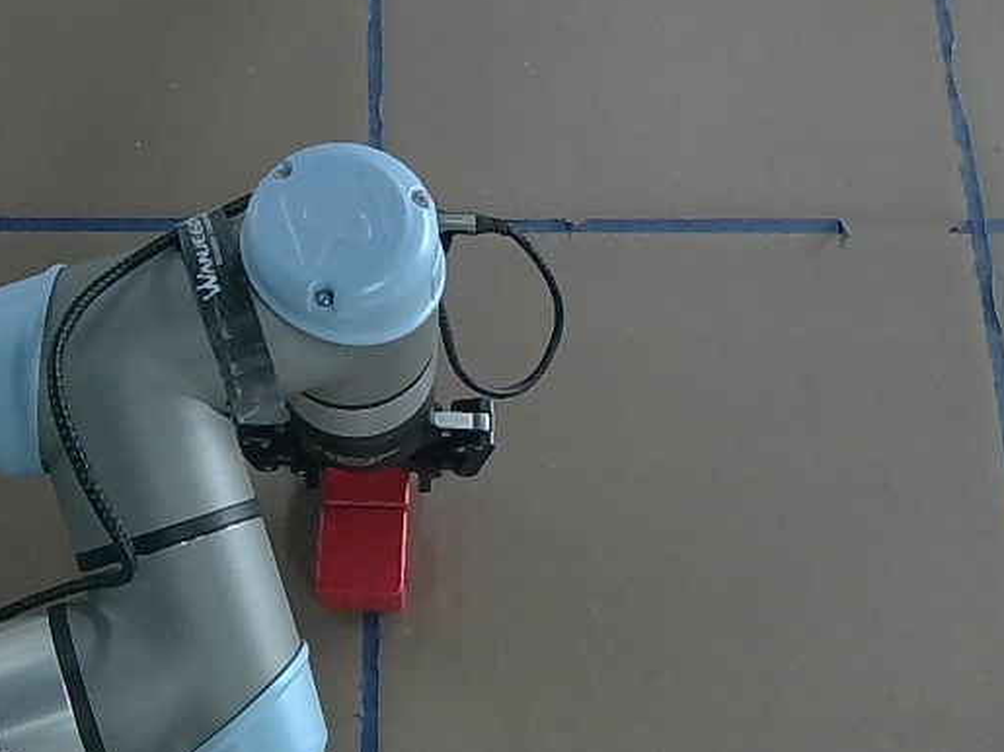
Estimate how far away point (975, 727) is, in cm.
78.8
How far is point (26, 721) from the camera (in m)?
0.499
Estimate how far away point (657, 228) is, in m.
0.900
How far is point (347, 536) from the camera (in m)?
0.770
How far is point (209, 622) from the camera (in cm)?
51.5
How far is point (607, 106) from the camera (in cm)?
93.1
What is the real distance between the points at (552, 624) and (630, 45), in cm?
41.0
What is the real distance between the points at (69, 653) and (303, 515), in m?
0.320
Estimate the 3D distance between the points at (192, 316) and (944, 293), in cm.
56.8
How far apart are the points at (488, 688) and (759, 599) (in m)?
0.172
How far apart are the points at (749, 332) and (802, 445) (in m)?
0.079
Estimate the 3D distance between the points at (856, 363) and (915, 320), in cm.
5.3
